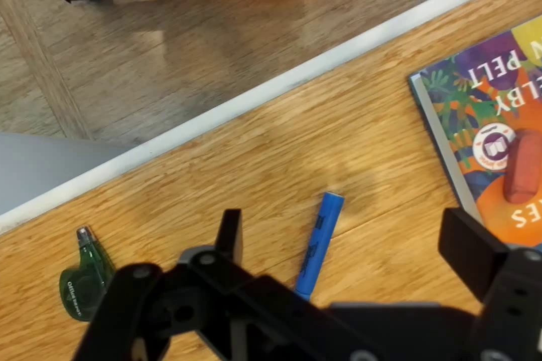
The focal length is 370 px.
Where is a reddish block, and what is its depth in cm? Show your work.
Pixel: (524, 167)
Edges: (518, 203), (530, 129)
Apparent span = sqrt((530 - 518)^2 + (203 - 129)^2) = 75 px
Physical span ≈ 5.8 cm
Distance = focal length * physical span / apparent span = 370 * 5.8 / 75 = 28.6 cm
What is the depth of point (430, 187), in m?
0.33
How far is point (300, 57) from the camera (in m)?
1.09
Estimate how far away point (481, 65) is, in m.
0.29
